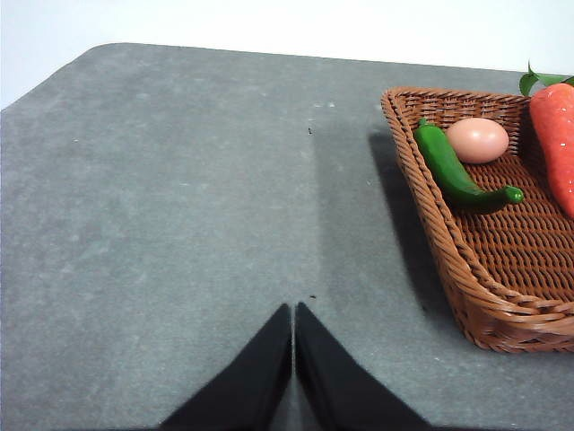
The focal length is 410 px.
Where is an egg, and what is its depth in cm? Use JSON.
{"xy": [478, 140], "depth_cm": 37.8}
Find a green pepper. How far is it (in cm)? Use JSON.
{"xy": [453, 171], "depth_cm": 34.5}
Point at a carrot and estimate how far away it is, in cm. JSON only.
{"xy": [556, 136], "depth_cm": 36.2}
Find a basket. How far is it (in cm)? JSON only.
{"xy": [475, 296], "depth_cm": 19.5}
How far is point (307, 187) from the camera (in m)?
0.368
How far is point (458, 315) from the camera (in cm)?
24.4
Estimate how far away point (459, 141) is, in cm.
38.4
